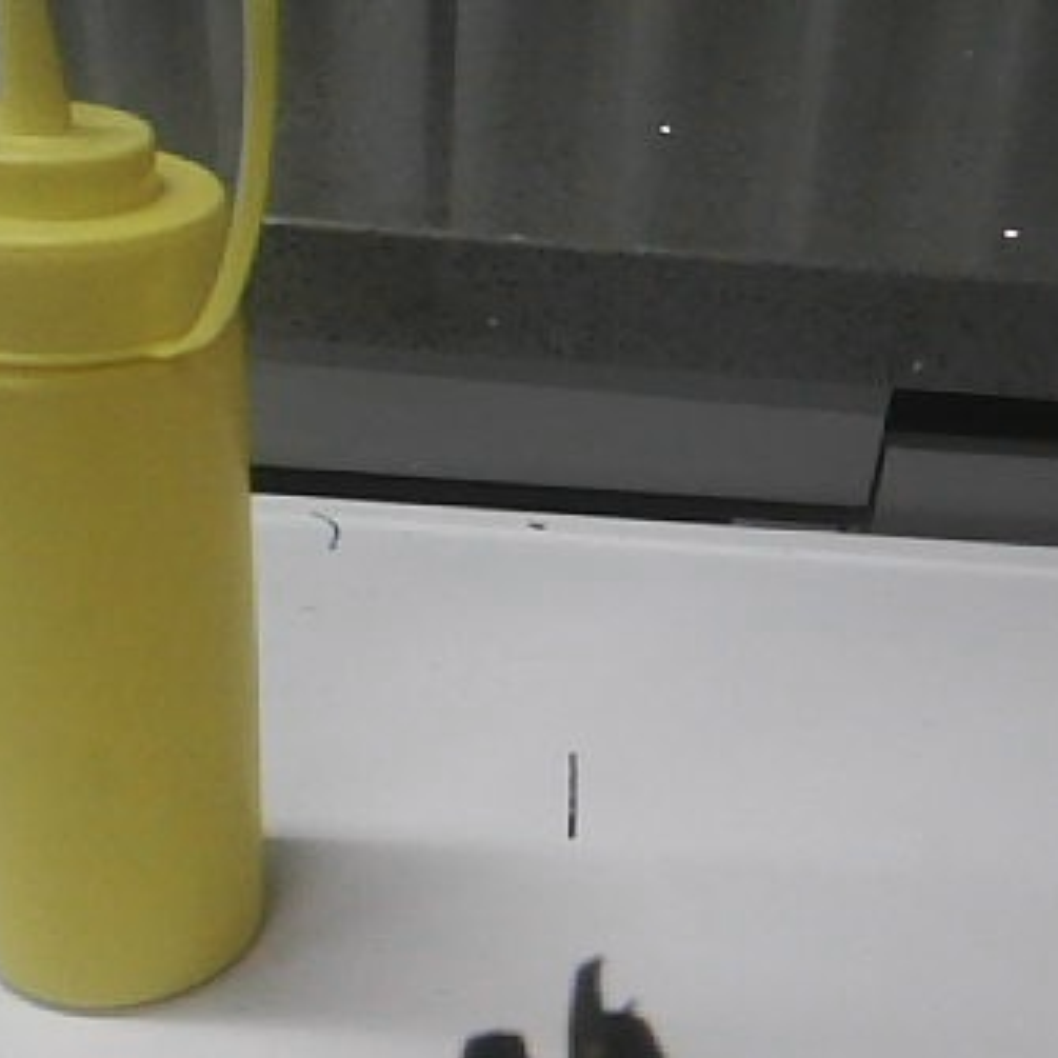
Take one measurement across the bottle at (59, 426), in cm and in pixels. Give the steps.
True size ~ 17.3 cm
Edge pixels: (51, 1002), (65, 76)
Size in the image = sqrt((65 - 51)**2 + (1002 - 76)**2) = 926 px
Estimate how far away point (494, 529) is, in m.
0.529
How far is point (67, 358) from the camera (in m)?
0.243
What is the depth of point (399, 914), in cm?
36.0
